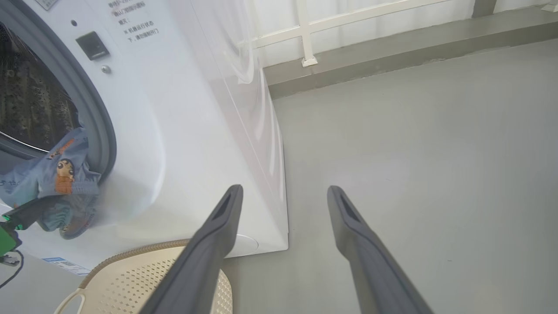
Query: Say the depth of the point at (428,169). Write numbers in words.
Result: fifty-four centimetres
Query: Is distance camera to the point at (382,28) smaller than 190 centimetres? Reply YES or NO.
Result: YES
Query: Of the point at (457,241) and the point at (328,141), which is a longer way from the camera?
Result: the point at (328,141)
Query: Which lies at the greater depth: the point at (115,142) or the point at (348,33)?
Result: the point at (348,33)
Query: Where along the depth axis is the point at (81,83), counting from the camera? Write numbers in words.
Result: twenty-two centimetres
